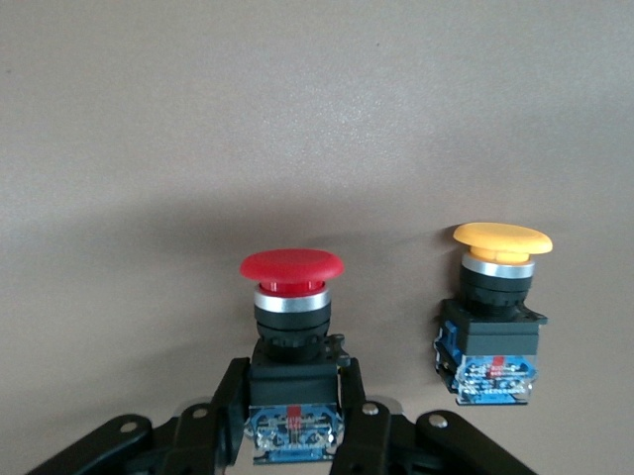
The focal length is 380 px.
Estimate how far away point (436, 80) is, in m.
0.169
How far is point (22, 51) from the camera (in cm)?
15.6
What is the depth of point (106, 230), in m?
0.170
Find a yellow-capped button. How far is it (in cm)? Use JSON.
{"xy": [498, 242], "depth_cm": 15.7}
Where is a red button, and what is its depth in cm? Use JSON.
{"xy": [287, 272], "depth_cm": 13.7}
